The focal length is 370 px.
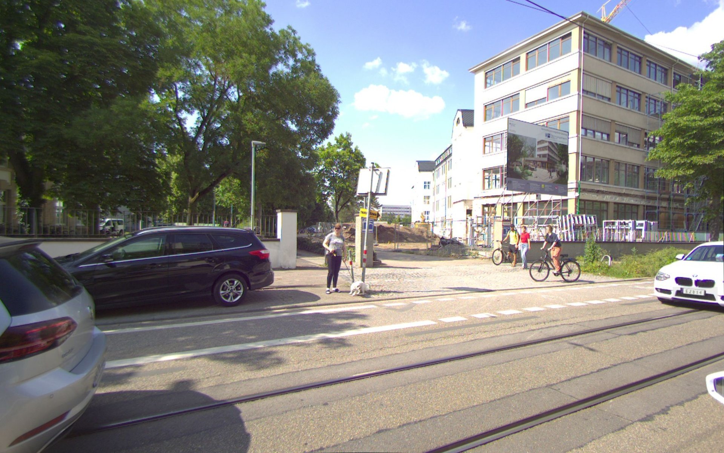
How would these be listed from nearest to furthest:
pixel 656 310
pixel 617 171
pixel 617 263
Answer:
pixel 656 310
pixel 617 263
pixel 617 171

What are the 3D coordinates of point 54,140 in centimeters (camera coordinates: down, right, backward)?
(-408, -1484, -1775)

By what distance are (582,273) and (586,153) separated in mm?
27564

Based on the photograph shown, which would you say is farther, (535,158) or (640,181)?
(640,181)

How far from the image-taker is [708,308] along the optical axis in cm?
744

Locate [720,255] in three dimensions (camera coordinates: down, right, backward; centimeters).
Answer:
(57, 815, -851)

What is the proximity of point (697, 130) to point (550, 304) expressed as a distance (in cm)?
1736

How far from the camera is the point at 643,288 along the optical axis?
1033 centimetres

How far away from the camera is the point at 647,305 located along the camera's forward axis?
775 centimetres

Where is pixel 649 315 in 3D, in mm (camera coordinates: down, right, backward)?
(1489, 5162, -6719)

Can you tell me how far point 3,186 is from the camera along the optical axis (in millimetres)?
24736

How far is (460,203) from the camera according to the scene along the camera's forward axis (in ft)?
193

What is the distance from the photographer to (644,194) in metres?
42.0

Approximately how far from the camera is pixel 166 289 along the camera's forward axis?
22.2 feet

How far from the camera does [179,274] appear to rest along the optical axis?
22.0ft

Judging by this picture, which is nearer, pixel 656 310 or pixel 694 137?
pixel 656 310

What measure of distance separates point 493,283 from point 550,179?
12032 millimetres

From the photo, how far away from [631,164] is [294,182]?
40.2 m

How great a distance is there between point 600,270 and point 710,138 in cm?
1120

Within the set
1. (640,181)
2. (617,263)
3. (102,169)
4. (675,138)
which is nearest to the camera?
(617,263)

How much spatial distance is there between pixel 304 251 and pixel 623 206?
1599 inches

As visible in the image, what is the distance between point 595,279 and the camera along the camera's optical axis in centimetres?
1270

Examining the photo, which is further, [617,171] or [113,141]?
[617,171]
